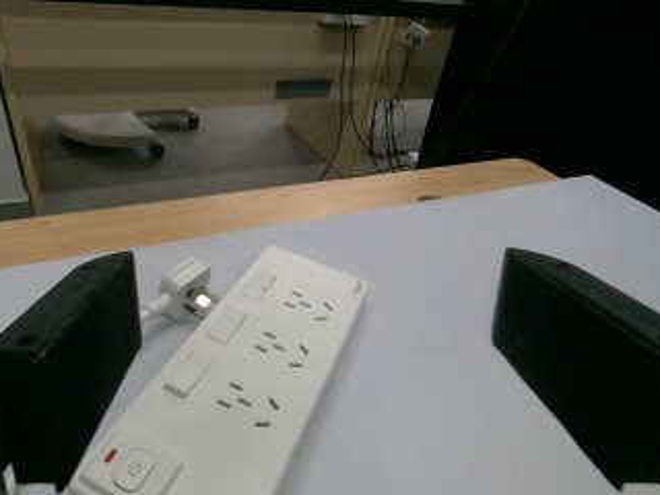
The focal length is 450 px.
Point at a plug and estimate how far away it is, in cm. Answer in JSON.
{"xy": [184, 298], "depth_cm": 30.5}
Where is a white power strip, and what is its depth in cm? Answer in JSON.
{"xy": [205, 436], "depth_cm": 22.3}
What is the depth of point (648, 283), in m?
0.417
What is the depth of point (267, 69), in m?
1.484
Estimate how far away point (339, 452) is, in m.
0.249
